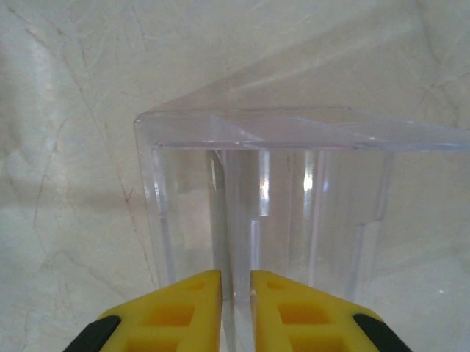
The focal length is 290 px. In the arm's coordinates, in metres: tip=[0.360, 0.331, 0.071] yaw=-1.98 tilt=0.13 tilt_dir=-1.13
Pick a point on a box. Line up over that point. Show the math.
Box: pixel (294, 133)
Where the gripper would land: (225, 209)
Offset right in the image ≈ 0.033 m
Offset up in the image ≈ 0.038 m
Image right, in the arm's axes = (cos(yaw), sin(yaw)) = (cos(-1.98), sin(-1.98)) = (-0.398, -0.917)
Image up, in the arm's axes = (-sin(yaw), cos(yaw)) = (0.917, -0.398)
Move = offset right · image right + offset up · image up = 0.033 · (-0.398, -0.917) + 0.038 · (0.917, -0.398) = (0.022, -0.045) m
Target = tip + move = (0.360, 0.331) + (0.022, -0.045) = (0.382, 0.286) m
Length of the move = √(0.022² + (-0.045)²) = 0.050 m
Lined up to begin with (within 0.02 m)? 0.050 ≥ 0.02, so no
